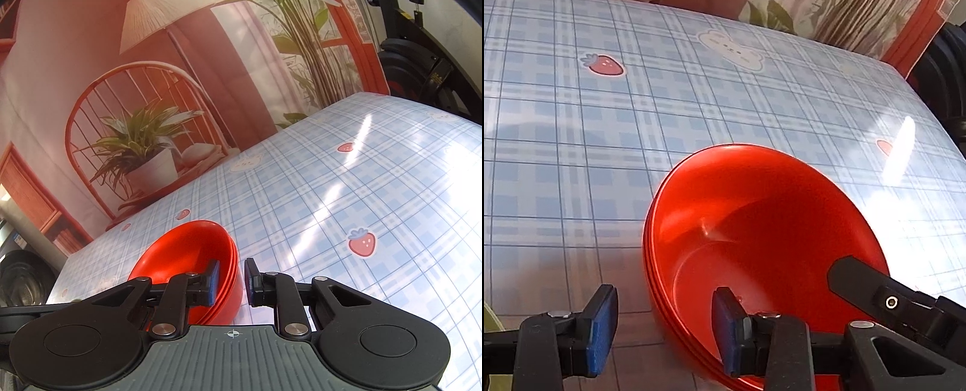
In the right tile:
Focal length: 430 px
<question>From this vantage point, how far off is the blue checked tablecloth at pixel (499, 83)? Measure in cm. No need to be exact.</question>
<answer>Roughly 23 centimeters</answer>
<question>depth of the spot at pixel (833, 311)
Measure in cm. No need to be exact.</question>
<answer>Roughly 20 centimeters</answer>
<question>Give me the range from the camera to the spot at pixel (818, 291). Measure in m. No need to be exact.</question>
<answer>Roughly 0.21 meters</answer>
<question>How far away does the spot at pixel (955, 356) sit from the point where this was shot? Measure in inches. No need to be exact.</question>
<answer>Roughly 5 inches</answer>
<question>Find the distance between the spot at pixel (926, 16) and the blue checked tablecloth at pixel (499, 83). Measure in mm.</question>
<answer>Roughly 682 millimeters</answer>
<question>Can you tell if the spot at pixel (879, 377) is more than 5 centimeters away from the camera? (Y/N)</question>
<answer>Y</answer>
